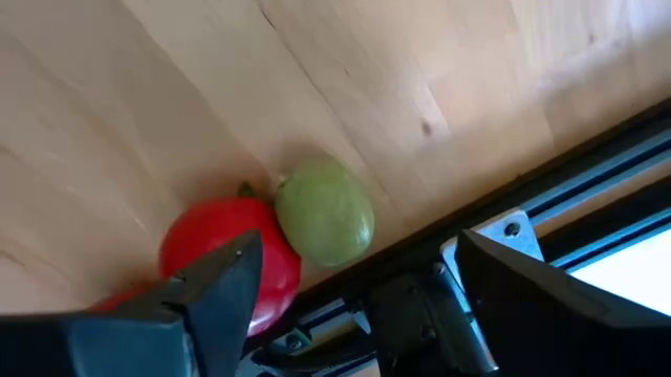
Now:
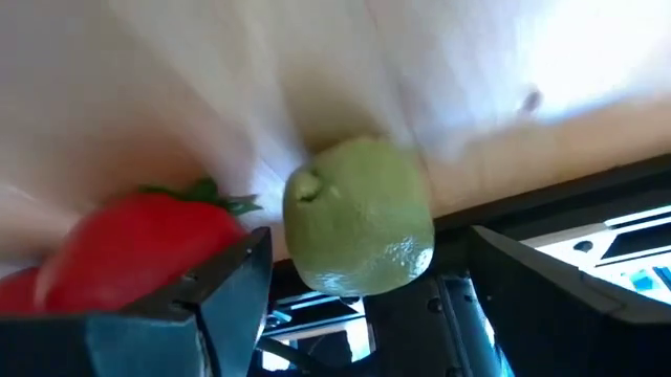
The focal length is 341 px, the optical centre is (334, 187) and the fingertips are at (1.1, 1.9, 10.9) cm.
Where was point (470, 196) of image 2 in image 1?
[427, 210]
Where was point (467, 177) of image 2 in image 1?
[415, 193]
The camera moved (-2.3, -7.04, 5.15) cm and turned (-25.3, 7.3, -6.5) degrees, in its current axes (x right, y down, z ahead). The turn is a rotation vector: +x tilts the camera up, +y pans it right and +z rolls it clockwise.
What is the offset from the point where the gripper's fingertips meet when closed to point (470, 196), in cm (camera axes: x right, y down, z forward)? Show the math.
Same point in image 1: (427, 210)
Lens distortion: small
Corrected for the turn = (427, 210) rotated by (25.3, -7.3, 6.5) degrees = (391, 63)
Shift in y = 63 - 196 = -133 px
Pixels from centre = 63 - 187 = -124 px
Depth = (focal length · move down - pixels from centre · move ahead) / shift = (341 · (-7.04) - (-124) · 5.15) / (-133) = (-2400.64 - (-638.6)) / (-133) = -1762.04 / (-133) = 13.2 cm
Right of the camera = (x - centre x) · depth / focal length = (470 - 334) · 13.2 / 341 = 5.3 cm
Down from the camera = (y - centre y) · depth / focal length = (196 - 187) · 13.2 / 341 = 0.3 cm
From the fingertips = (right, down, depth) - fingertips = (5.3, 0.3, 13.2) - (1.1, 1.9, 10.9) = (4.2, -1.6, 2.3) cm
Would closing now pinch that exact spot? no
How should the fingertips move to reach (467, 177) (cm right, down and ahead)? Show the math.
Same point in image 1: (415, 193)
Lens distortion: small
Corrected for the turn = (415, 193) rotated by (25.3, -7.3, 6.5) degrees = (383, 43)
Shift in y = 43 - 177 = -134 px
Pixels from centre = 43 - 187 = -144 px
Depth = (focal length · move down - pixels from centre · move ahead) / shift = (341 · (-7.04) - (-144) · 5.15) / (-134) = (-2400.64 - (-741.6)) / (-134) = -1659.04 / (-134) = 12.4 cm
Right of the camera = (x - centre x) · depth / focal length = (467 - 334) · 12.4 / 341 = 4.8 cm
Down from the camera = (y - centre y) · depth / focal length = (177 - 187) · 12.4 / 341 = -0.4 cm
From the fingertips = (right, down, depth) - fingertips = (4.8, -0.4, 12.4) - (1.1, 1.9, 10.9) = (3.7, -2.3, 1.5) cm
Would closing now pinch that exact spot? no
